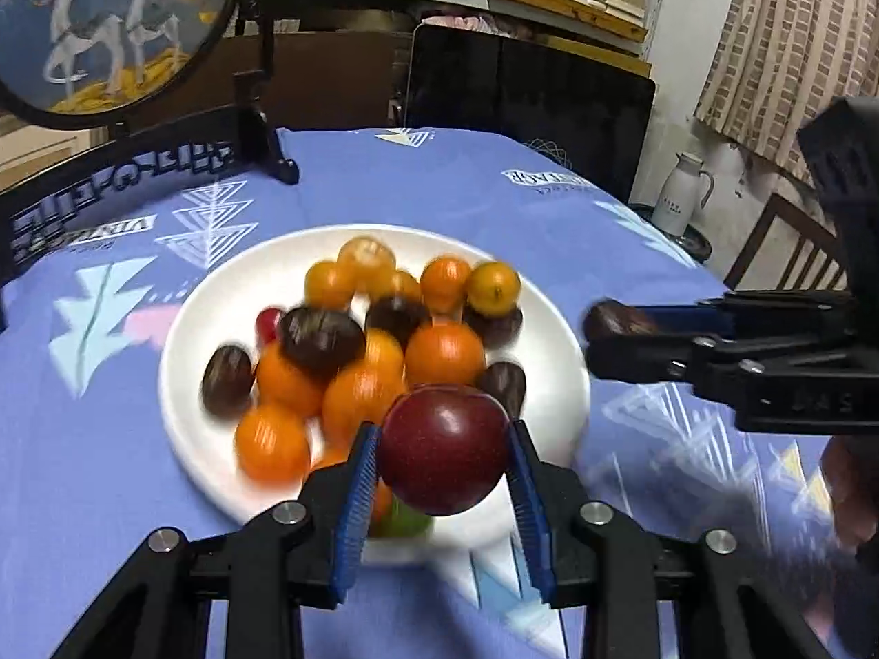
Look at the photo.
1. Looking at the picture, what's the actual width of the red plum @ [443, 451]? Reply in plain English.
The real width of the red plum @ [443, 451] is roughly 0.04 meters.
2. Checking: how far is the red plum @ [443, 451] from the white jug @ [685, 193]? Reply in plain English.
Measured point to point, the red plum @ [443, 451] and the white jug @ [685, 193] are 1.52 meters apart.
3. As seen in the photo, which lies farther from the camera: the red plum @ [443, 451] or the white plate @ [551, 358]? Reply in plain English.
Of the red plum @ [443, 451] and the white plate @ [551, 358], the camera is farther from the white plate.
